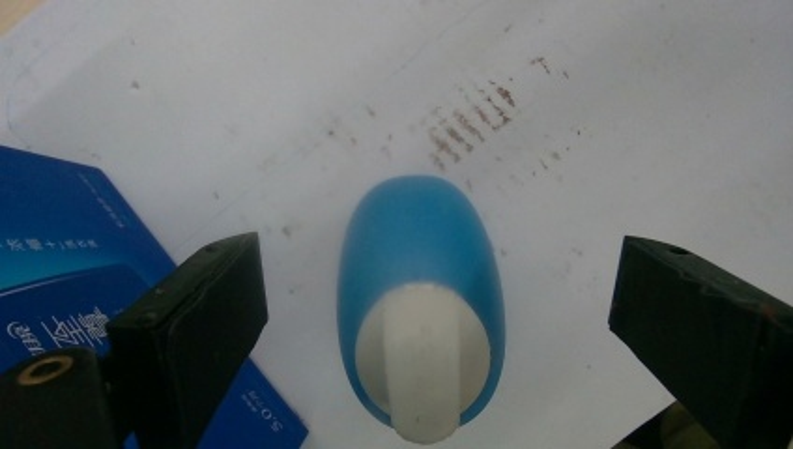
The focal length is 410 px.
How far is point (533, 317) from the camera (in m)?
0.283
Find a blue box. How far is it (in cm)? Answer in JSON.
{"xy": [83, 257], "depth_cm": 21.8}
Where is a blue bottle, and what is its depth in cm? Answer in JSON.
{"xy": [419, 287], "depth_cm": 10.4}
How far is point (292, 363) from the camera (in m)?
0.289
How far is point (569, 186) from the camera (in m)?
0.282
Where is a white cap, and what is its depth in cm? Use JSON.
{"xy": [421, 347], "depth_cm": 9.1}
